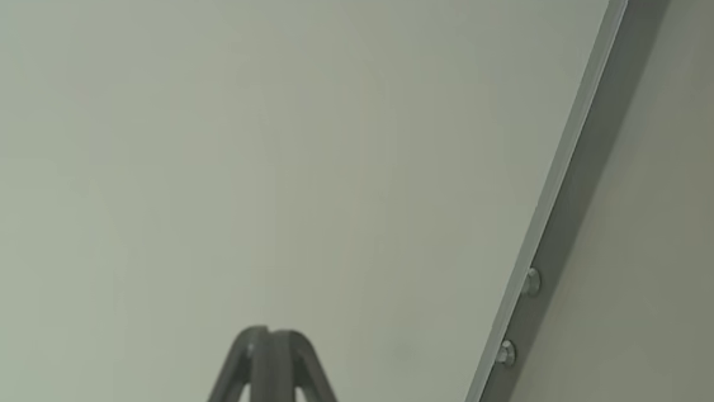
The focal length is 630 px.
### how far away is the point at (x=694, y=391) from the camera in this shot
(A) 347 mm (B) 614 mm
B

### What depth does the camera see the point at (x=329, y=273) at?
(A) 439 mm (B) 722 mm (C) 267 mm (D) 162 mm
B

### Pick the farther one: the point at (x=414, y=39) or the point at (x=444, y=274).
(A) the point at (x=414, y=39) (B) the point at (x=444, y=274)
B

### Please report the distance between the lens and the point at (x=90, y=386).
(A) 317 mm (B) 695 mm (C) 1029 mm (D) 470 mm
B

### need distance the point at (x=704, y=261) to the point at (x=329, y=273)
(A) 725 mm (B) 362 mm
B

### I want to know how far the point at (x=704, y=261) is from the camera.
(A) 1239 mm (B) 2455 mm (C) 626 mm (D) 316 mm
C

